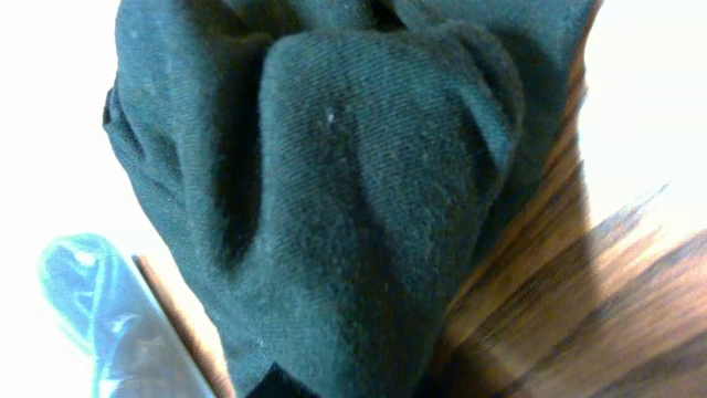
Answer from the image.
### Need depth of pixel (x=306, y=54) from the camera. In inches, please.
2.4 in

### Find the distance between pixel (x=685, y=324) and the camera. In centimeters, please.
6.1 cm

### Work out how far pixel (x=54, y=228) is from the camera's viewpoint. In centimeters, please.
39.1 cm

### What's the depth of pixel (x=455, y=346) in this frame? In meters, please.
0.098 m

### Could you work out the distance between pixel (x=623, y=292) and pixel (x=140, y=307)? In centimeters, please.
35.1 cm

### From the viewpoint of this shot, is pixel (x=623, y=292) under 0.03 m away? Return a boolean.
false

